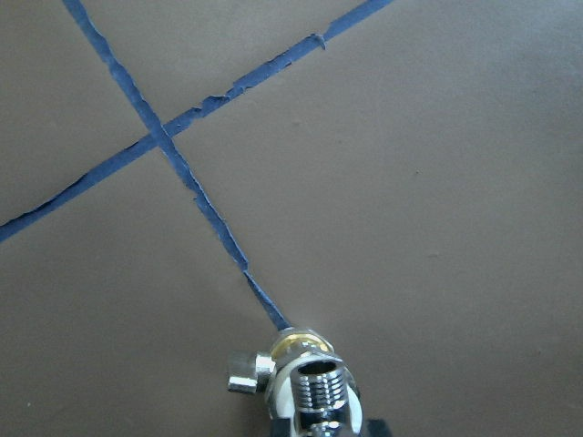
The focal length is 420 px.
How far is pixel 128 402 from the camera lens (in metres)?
0.259

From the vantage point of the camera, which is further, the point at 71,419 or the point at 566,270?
the point at 566,270

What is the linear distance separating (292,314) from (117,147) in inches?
6.20

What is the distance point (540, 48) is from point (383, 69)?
0.115 m

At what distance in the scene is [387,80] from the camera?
0.289m

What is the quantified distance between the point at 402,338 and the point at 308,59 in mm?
196

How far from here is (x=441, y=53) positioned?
293mm

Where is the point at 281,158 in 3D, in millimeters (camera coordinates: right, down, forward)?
(-8, -39, 280)

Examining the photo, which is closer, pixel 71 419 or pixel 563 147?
pixel 71 419

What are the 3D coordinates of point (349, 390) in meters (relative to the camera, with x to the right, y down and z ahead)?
(0.023, 0.071, 0.173)

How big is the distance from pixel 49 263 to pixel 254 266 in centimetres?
12.9

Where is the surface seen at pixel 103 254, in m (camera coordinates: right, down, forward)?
(-0.120, 0.024, 0.268)

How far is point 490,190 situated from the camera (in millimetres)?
284

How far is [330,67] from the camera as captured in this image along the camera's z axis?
288 mm

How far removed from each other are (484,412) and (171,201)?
0.242m

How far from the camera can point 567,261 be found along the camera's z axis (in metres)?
0.282

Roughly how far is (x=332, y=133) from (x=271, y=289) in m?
0.111

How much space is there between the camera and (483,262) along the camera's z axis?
27.9 centimetres

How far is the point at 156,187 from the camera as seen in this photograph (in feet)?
0.898

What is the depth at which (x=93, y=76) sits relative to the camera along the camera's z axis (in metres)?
0.279
